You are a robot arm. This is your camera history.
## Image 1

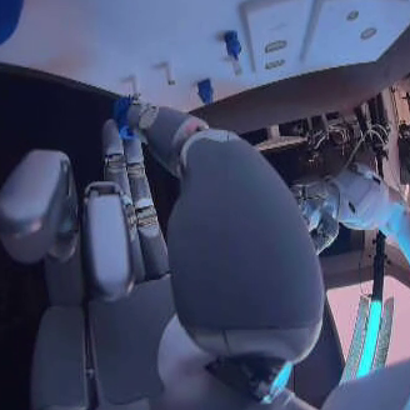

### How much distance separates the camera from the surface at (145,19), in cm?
It's 8.4 cm away.

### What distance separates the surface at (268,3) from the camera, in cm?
Maybe 8.4 cm.

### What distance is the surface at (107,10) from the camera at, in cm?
6.5 cm, roughly.

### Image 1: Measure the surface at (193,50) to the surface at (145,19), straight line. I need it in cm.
Around 5.9 cm, point to point.

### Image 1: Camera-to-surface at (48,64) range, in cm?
7.8 cm or so.

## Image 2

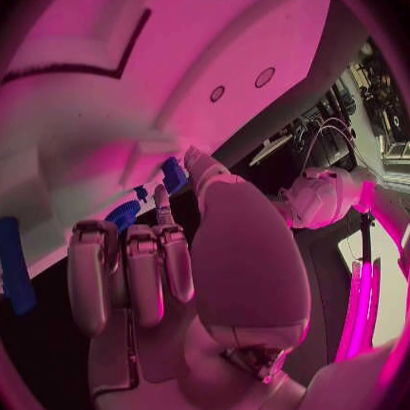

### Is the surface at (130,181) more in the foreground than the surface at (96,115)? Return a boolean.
false

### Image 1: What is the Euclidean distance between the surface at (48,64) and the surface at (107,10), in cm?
I'd say 6.9 cm.

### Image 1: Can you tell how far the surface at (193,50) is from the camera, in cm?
Roughly 13.4 cm from the viewpoint.

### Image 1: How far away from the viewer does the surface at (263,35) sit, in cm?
11.8 cm or so.

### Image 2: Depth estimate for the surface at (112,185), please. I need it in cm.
I'd estimate 10.3 cm.

